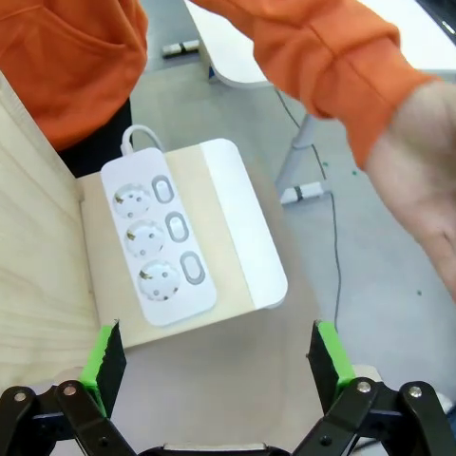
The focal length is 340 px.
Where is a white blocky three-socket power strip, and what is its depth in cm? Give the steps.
Pixel: (174, 285)
Edge pixels: (123, 247), (190, 225)
Apparent size = sqrt((190 - 123)^2 + (247 - 225)^2) = 71 px
True size ≈ 6.8 cm
Distance from the camera = focal length * true size / apparent size = 340 * 6.8 / 71 = 32.6 cm
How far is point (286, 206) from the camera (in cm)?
140.7
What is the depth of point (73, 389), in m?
0.090
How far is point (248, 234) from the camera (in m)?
0.359
